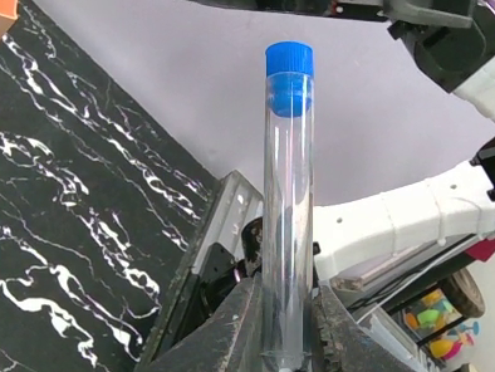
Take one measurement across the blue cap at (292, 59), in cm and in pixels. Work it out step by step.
Actual size ≈ 1.1 cm
Edges: (266, 59), (312, 59)
Size in the image = 312 − 266 = 46 px
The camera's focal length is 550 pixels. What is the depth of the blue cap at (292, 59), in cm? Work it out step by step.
Distance = focal length × actual size ÷ size in the image = 550 × 1.1 ÷ 46 = 13.2 cm
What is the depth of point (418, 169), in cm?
81.1
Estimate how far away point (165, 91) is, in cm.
76.0
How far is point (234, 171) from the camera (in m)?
0.82
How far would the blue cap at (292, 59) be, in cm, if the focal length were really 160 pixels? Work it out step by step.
Distance = focal length × actual size ÷ size in the image = 160 × 1.1 ÷ 46 = 3.8 cm
